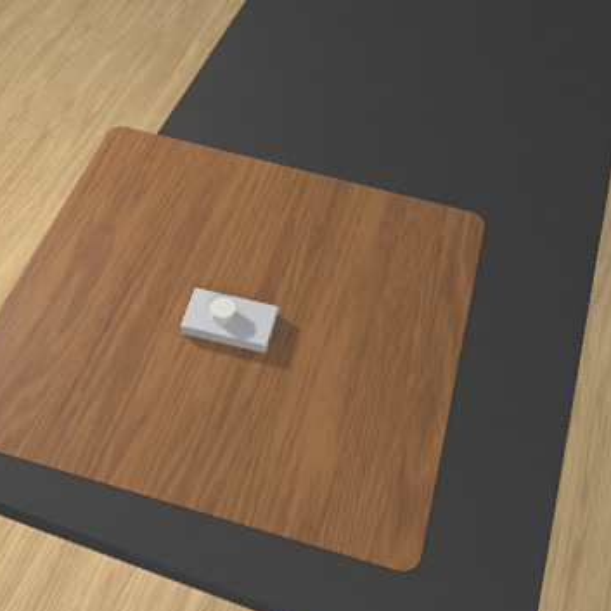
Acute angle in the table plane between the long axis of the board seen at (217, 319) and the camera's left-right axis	12 deg
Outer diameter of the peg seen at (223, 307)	0.025 meters
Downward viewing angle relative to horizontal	53 deg
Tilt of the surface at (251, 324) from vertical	90 deg
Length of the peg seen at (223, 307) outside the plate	0.012 meters
